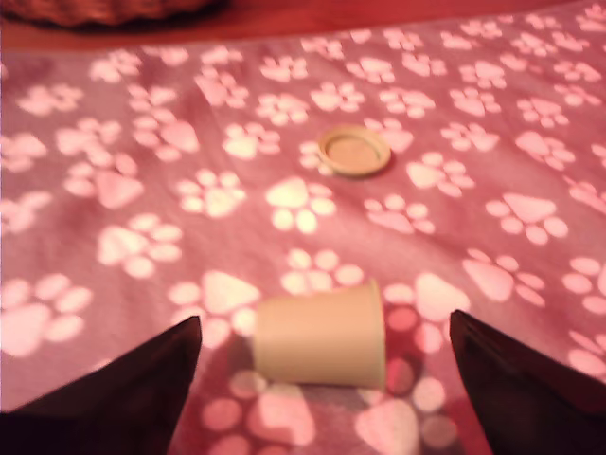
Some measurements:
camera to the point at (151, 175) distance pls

0.203 metres

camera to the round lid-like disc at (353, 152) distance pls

0.224 metres

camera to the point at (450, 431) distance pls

0.129 metres

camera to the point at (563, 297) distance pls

0.167 metres

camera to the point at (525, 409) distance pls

0.088 metres

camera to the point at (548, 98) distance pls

0.281 metres

